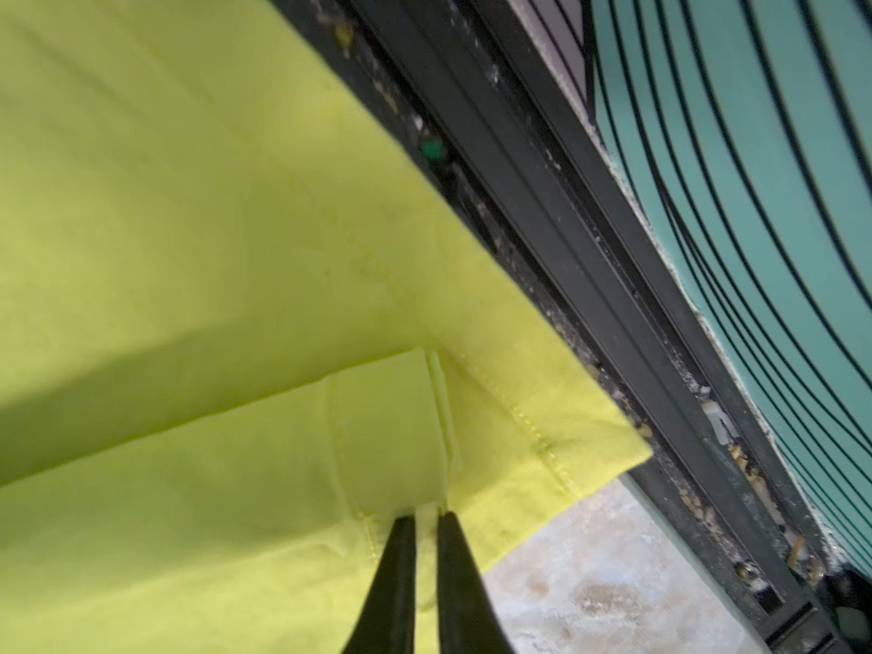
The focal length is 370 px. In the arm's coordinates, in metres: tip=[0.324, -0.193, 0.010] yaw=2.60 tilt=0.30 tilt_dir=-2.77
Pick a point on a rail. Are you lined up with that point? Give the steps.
Rail: at (564, 255)
Going straight down, the gripper lands at: (413, 510)
Offset right in the picture ≈ 0.055 m
Offset up in the picture ≈ 0.064 m
Picture right, in the arm's axes = (cos(yaw), sin(yaw)) = (cos(2.60), sin(2.60)) = (-0.857, 0.516)
Picture up, in the arm's axes = (-sin(yaw), cos(yaw)) = (-0.516, -0.857)
Move = offset right × picture right + offset up × picture up = 0.055 × (-0.857, 0.516) + 0.064 × (-0.516, -0.857) = (-0.080, -0.026) m
Target = tip + move = (0.324, -0.193) + (-0.080, -0.026) = (0.244, -0.219) m
Distance to move = √((-0.080)² + (-0.026)²) = 0.084 m
Lined up (within 0.02 m)? 0.084 ≥ 0.02, so no
